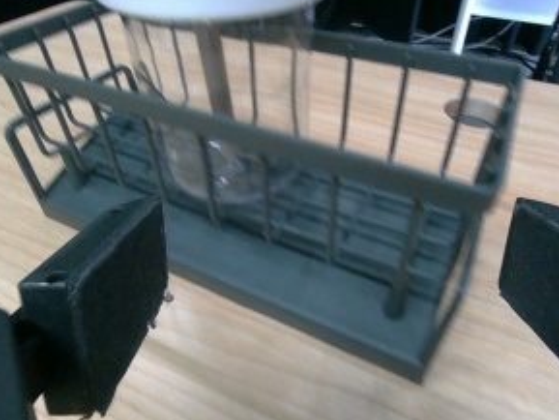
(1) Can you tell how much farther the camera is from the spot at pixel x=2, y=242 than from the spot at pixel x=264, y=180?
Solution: roughly 3.4 inches
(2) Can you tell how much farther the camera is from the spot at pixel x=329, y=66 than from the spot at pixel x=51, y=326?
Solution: roughly 13.4 inches
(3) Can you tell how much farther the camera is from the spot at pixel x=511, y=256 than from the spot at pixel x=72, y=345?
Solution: roughly 0.9 inches
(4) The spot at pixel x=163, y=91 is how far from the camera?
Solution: roughly 6.1 inches
